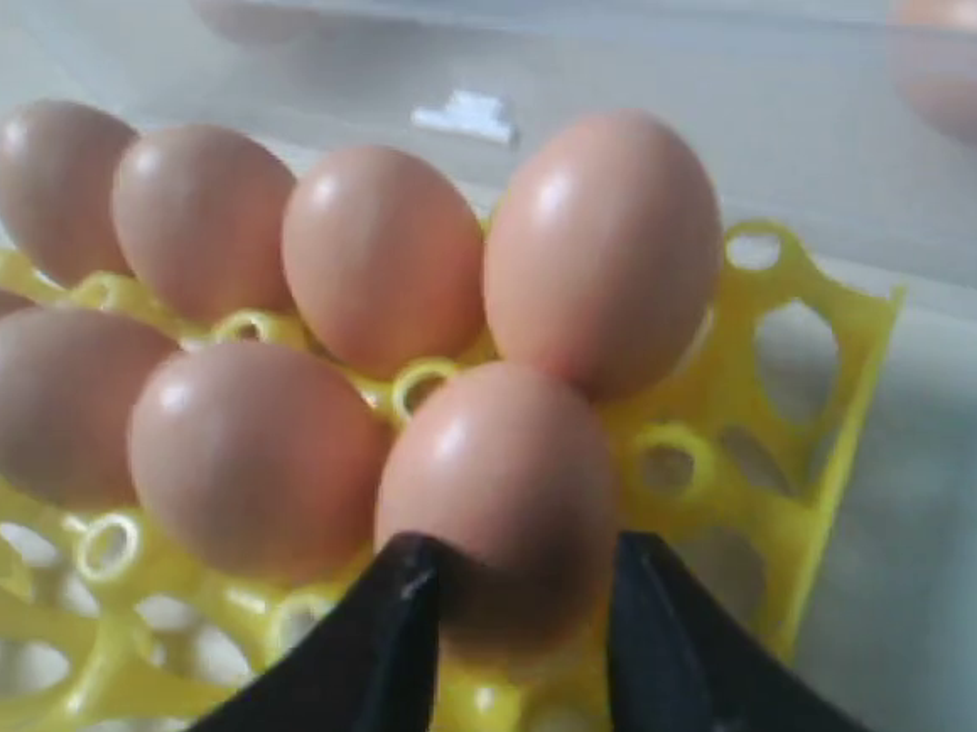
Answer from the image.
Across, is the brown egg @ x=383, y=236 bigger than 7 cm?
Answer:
no
